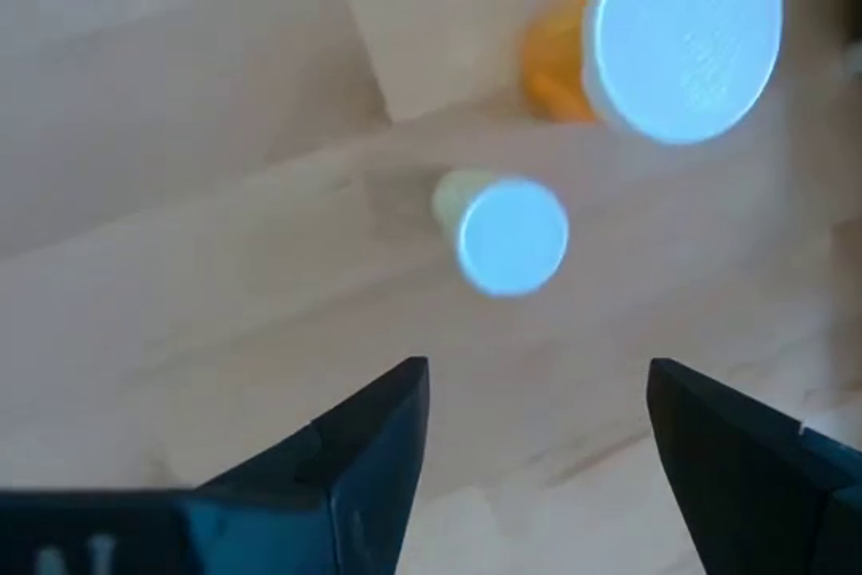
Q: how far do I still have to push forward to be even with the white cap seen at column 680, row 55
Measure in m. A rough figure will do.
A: 0.02 m.
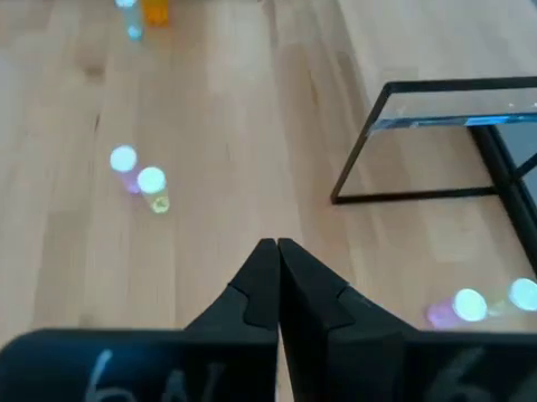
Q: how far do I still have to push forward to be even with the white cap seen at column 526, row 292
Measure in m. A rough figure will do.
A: 0.17 m.
